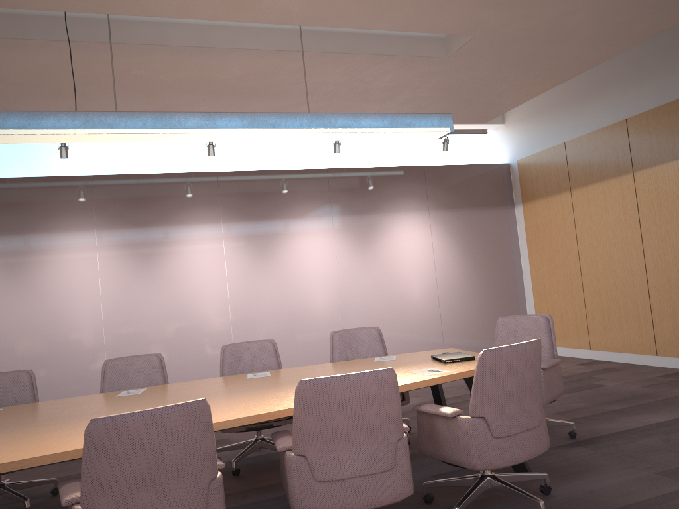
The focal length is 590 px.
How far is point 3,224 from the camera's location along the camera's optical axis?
22.7 ft

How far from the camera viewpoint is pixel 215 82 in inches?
188

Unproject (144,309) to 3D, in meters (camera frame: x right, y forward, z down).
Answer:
(-2.44, 7.38, 0.70)

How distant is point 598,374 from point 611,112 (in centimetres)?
328

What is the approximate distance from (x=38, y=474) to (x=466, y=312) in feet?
19.8

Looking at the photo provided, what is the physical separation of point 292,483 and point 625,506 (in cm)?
187

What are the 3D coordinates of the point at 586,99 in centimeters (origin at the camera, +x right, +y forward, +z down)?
(329, 783, -206)

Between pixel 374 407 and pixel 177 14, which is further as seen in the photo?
pixel 177 14

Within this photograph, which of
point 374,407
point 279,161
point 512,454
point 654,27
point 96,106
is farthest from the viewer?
point 279,161

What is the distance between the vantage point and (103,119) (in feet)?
11.5

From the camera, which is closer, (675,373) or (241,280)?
(675,373)

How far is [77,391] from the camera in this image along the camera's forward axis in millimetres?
7046

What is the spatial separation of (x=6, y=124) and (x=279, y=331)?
16.6 feet

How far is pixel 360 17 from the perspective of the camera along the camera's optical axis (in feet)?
12.7

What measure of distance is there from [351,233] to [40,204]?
4017mm

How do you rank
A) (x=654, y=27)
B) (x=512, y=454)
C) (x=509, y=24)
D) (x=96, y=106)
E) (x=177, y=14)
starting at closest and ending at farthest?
(x=512, y=454)
(x=177, y=14)
(x=509, y=24)
(x=654, y=27)
(x=96, y=106)

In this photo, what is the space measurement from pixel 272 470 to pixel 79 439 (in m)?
1.99

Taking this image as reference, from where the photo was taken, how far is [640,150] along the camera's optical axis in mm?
7068

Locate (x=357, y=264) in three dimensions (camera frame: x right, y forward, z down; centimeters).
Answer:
(26, 841, 15)

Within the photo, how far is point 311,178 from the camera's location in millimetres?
8289

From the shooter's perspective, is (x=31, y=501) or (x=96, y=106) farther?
(x=96, y=106)

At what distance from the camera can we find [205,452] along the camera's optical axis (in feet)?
8.00

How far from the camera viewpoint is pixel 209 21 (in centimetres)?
411
